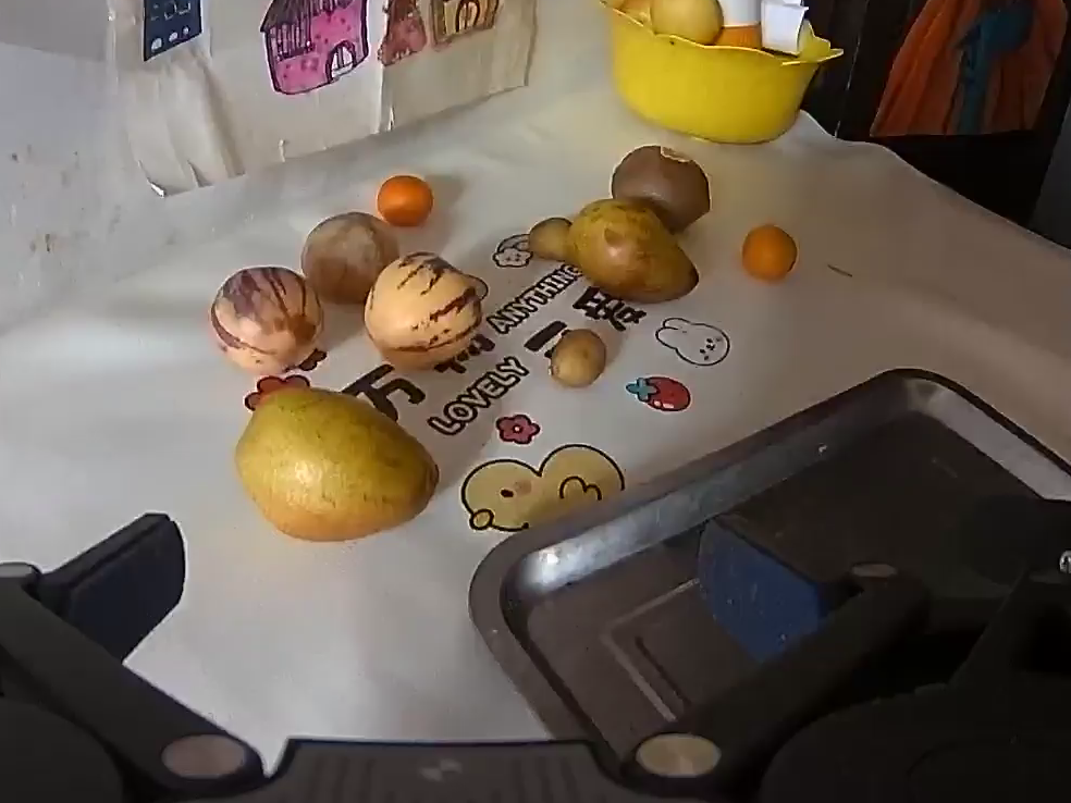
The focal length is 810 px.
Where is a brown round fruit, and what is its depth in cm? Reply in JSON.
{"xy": [661, 178], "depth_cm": 49.5}
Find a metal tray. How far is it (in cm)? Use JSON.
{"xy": [588, 606], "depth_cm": 27.8}
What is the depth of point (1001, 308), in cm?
47.7
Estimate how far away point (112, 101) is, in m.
0.378
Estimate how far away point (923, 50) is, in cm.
93.0
